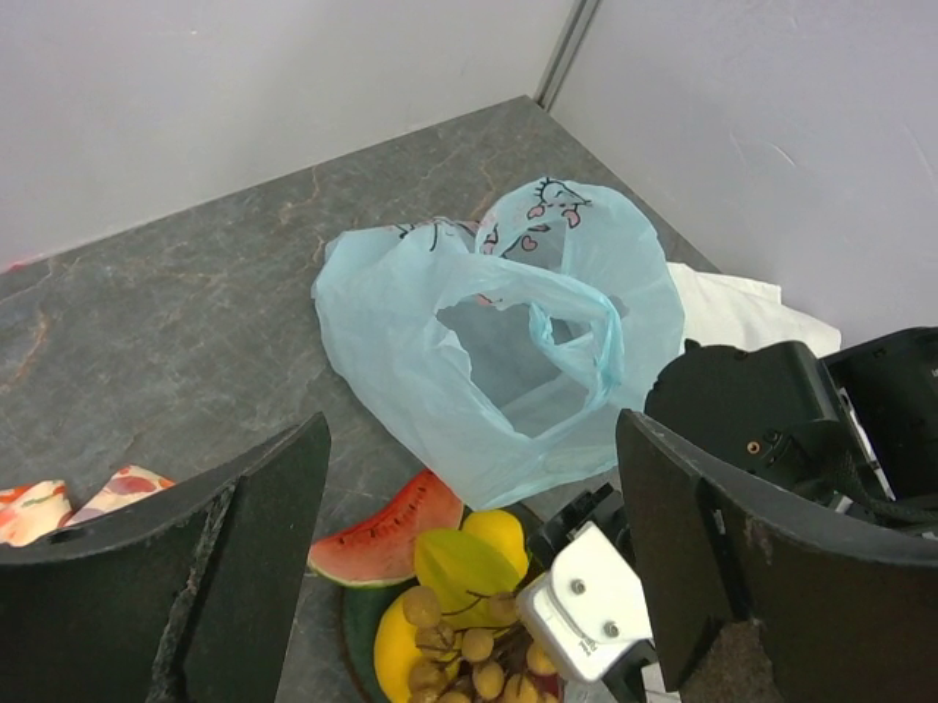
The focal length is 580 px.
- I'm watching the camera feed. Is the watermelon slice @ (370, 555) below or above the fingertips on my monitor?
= below
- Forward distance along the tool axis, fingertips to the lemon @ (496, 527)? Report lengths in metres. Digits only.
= 0.112
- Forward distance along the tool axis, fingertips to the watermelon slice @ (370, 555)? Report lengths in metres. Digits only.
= 0.085
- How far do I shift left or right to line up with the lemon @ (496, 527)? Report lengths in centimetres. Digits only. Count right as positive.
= +1.7
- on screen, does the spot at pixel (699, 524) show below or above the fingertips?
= below
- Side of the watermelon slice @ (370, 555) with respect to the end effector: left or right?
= left
